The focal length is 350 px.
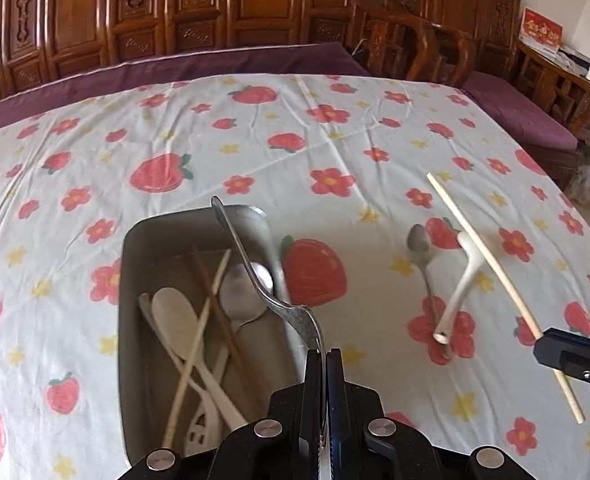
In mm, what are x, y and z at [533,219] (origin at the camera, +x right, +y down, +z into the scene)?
(337, -37, 407)

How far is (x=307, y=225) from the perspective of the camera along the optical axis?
0.356m

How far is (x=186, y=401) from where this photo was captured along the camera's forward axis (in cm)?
22.5

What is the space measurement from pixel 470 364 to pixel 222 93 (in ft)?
1.817

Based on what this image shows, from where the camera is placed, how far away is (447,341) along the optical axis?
0.840 ft

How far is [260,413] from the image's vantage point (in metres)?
0.224

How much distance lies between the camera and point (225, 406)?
0.709 ft

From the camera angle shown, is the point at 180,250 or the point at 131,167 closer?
the point at 180,250

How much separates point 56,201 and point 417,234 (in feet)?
1.440

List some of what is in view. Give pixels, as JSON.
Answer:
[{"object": "metal fork", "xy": [301, 319]}]

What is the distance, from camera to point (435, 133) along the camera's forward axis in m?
0.528

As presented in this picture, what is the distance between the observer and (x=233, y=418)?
211mm

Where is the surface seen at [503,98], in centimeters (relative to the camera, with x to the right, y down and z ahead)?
(72.6, -52.8, 99.8)

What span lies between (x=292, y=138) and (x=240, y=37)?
88.5 centimetres

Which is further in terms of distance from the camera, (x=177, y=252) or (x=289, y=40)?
(x=289, y=40)

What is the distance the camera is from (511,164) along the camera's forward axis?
0.502 metres

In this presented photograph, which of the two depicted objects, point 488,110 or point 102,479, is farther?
point 488,110

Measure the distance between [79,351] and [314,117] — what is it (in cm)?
44.6
